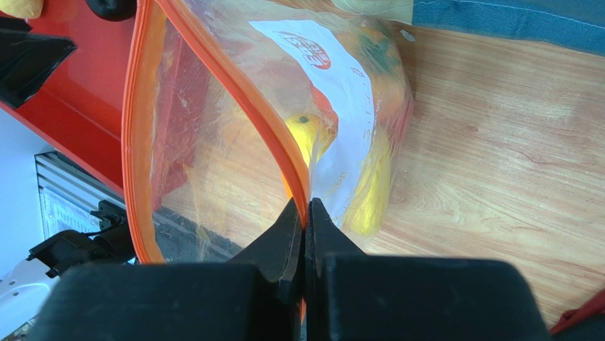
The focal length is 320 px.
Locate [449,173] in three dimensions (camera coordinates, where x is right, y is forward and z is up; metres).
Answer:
(0.149, 0.328, -0.003)

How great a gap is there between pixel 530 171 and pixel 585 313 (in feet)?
0.47

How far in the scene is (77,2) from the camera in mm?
490

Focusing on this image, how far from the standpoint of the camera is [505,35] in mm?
218

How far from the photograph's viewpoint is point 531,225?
30.8 cm

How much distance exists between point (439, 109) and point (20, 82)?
39.5 cm

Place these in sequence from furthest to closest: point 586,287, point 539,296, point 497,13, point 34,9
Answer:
point 34,9 > point 539,296 > point 586,287 > point 497,13

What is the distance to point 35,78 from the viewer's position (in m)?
0.30

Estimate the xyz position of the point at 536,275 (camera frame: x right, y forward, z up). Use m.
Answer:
(0.233, 0.319, -0.104)

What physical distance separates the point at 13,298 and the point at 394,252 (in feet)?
1.55

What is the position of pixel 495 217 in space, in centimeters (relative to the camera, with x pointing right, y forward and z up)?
(19.3, 32.0, -4.7)

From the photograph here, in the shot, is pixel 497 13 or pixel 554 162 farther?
pixel 554 162

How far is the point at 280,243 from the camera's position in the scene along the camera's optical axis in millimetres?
92

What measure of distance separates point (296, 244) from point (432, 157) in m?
0.28

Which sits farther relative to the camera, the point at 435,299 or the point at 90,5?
the point at 90,5

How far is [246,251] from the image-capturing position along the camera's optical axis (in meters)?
0.09

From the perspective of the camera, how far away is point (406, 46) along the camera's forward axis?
0.31m

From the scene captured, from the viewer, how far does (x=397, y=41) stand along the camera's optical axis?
31.2cm

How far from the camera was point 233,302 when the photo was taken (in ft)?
0.11

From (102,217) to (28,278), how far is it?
18.5cm

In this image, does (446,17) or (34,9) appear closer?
(446,17)

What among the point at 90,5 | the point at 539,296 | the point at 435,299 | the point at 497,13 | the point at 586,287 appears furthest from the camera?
the point at 90,5

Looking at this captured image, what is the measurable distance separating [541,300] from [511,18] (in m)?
0.28
